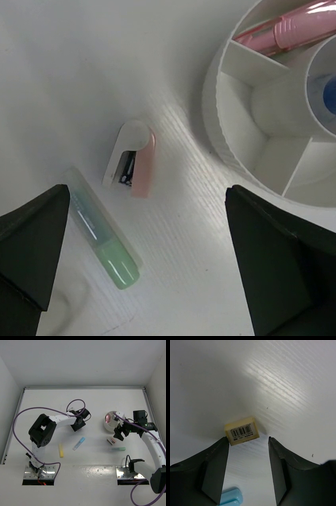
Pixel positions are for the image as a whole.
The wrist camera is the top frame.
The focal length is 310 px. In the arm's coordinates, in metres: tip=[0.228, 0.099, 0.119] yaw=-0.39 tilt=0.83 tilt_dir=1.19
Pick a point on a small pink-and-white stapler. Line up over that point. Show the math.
Small pink-and-white stapler: pixel (134, 160)
Spot straight below the gripper: (150, 171)
Error right in the picture ≈ -0.013 m
Error up in the picture ≈ 0.010 m
Picture right, in the arm's axes = (cos(yaw), sin(yaw)) = (cos(-0.39), sin(-0.39)) = (0.925, -0.380)
Picture up, in the arm's axes = (-sin(yaw), cos(yaw)) = (0.380, 0.925)
Move = error right × picture right + error up × picture up = -0.013 × (0.925, -0.380) + 0.010 × (0.380, 0.925) = (-0.008, 0.014) m
Goal = tip + move = (0.228, 0.099) + (-0.008, 0.014) = (0.220, 0.113) m
Length of the move = √((-0.008)² + 0.014²) = 0.016 m
Lined up to begin with (within 0.02 m)? 0.016 < 0.02, so yes
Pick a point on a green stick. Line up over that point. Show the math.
Green stick: pixel (105, 239)
Spot straight below the gripper: (150, 171)
Error right in the picture ≈ -0.042 m
Error up in the picture ≈ -0.065 m
Picture right, in the arm's axes = (cos(yaw), sin(yaw)) = (cos(-0.39), sin(-0.39)) = (0.925, -0.380)
Picture up, in the arm's axes = (-sin(yaw), cos(yaw)) = (0.380, 0.925)
Move = error right × picture right + error up × picture up = -0.042 × (0.925, -0.380) + (-0.065) × (0.380, 0.925) = (-0.064, -0.044) m
Goal = tip + move = (0.228, 0.099) + (-0.064, -0.044) = (0.164, 0.055) m
Length of the move = √((-0.064)² + (-0.044)²) = 0.078 m
Lined up to begin with (within 0.02 m)? 0.078 ≥ 0.02, so no
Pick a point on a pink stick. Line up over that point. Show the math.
Pink stick: pixel (297, 22)
Spot straight below the gripper: (150, 171)
Error right in the picture ≈ 0.105 m
Error up in the picture ≈ 0.107 m
Picture right, in the arm's axes = (cos(yaw), sin(yaw)) = (cos(-0.39), sin(-0.39)) = (0.925, -0.380)
Picture up, in the arm's axes = (-sin(yaw), cos(yaw)) = (0.380, 0.925)
Move = error right × picture right + error up × picture up = 0.105 × (0.925, -0.380) + 0.107 × (0.380, 0.925) = (0.138, 0.059) m
Goal = tip + move = (0.228, 0.099) + (0.138, 0.059) = (0.366, 0.158) m
Length of the move = √(0.138² + 0.059²) = 0.150 m
Lined up to begin with (within 0.02 m)? 0.150 ≥ 0.02, so no
